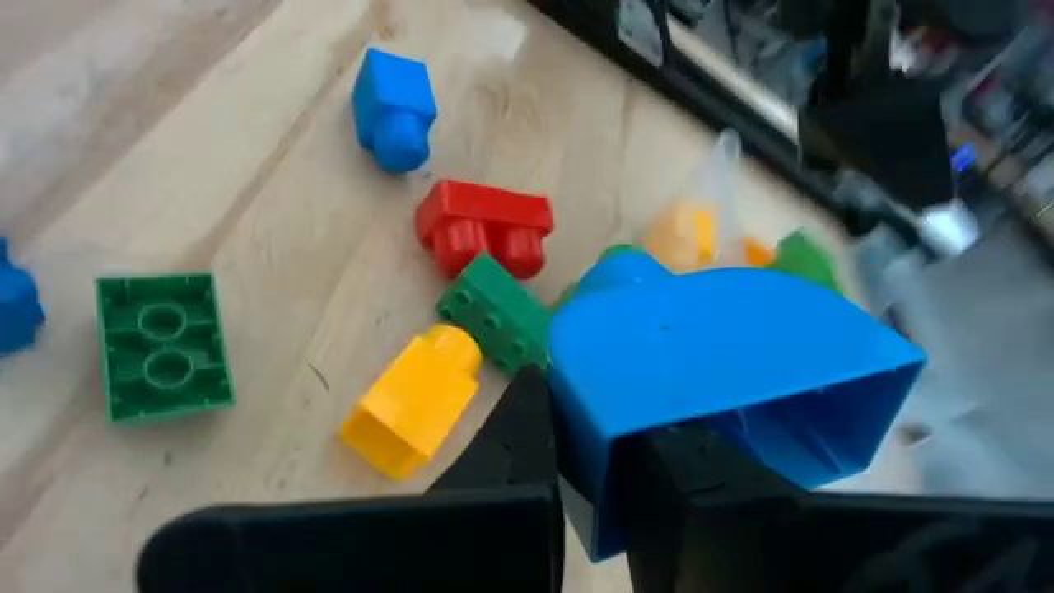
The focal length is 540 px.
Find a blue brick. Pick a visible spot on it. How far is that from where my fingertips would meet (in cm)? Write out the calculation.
Where the fingertips would meet: at (582, 390), depth ≈ 10.9 cm
Blue brick: at (392, 101), depth ≈ 25.4 cm
Forward = object depth − fingertip depth = 25.4 − 10.9 = 14.5 cm
Right of the fingertips ≈ -7.7 cm
Down from the fingertips ≈ -11.3 cm
Straight-line distance = √(forward² + right² + down²) = √(14.5² + (-7.7)² + (-11.3)²) = 19.9 cm
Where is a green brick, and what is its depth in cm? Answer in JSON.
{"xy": [167, 378], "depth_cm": 16.0}
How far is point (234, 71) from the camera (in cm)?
25.3
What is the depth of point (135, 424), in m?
0.17
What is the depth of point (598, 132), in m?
0.40
